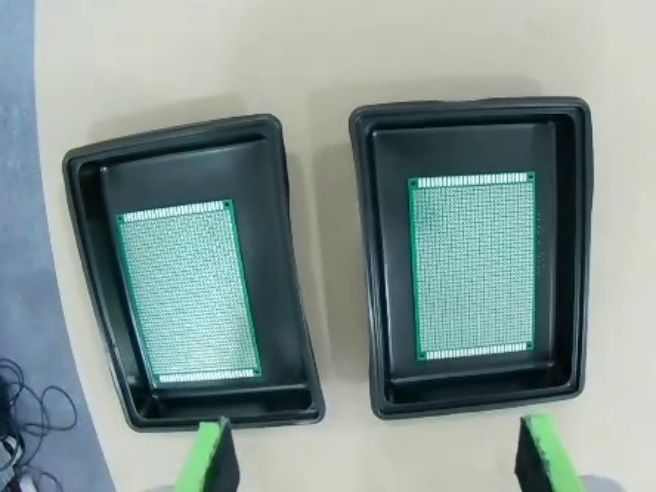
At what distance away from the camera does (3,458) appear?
1.281 metres

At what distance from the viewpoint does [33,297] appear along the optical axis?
1.302 metres

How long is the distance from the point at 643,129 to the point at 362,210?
19.4 centimetres

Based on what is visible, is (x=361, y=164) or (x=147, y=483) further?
(x=147, y=483)

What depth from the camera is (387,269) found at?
0.329m

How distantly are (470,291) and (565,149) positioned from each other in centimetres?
10.7

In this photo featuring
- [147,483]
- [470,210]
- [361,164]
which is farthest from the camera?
[147,483]

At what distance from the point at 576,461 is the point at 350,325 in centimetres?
21.1

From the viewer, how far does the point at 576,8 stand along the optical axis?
0.937 ft

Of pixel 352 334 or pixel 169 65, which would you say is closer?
pixel 169 65

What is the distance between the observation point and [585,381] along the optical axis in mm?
341

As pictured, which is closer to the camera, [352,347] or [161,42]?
[161,42]

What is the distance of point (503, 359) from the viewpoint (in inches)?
13.36

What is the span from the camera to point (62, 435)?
4.610 ft

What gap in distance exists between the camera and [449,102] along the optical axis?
0.918ft

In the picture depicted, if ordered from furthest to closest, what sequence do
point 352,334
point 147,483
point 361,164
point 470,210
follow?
point 147,483 > point 352,334 > point 470,210 > point 361,164

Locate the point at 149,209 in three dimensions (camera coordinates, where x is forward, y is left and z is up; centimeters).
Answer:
(32.6, 11.3, 2.4)

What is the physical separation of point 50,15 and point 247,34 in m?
0.142

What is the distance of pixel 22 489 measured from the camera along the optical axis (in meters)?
1.435

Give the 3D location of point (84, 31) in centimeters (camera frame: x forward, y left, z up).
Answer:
(30.4, 16.0, 13.9)

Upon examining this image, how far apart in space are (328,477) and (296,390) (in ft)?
0.264

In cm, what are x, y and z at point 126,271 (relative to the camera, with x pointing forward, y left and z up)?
(33.6, 13.4, -1.6)

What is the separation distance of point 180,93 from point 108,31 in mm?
67
